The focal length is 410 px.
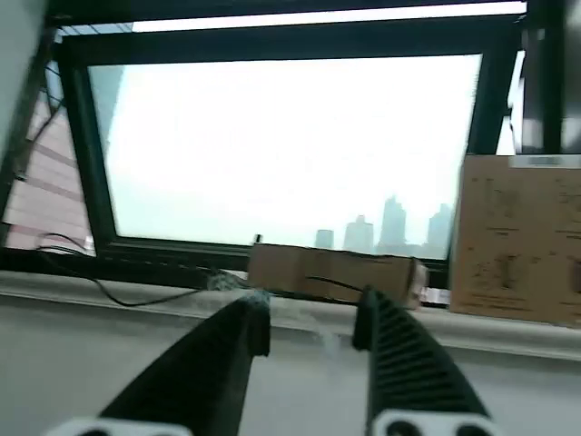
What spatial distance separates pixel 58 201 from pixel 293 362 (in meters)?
0.663

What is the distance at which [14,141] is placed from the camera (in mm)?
760

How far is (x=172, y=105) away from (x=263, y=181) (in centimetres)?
25.0

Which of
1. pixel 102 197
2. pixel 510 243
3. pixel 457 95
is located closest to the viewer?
pixel 510 243

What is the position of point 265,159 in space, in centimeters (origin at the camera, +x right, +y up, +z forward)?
(-6.6, 11.3, 78.2)

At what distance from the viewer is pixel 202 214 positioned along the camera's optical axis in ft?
2.672

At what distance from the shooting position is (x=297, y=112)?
767 millimetres

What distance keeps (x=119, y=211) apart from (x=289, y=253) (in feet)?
1.756

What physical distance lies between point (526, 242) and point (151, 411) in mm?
429

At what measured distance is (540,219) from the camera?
0.419 metres

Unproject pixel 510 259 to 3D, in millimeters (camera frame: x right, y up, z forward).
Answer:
(216, -42, 421)

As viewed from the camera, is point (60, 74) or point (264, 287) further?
point (60, 74)

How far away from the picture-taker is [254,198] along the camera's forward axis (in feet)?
2.588

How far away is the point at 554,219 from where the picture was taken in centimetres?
41.6

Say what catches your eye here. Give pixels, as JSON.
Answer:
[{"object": "window", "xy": [290, 135]}]

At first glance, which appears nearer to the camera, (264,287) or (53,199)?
(264,287)

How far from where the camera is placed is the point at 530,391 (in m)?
0.389

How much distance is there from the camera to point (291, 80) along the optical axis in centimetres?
77.1
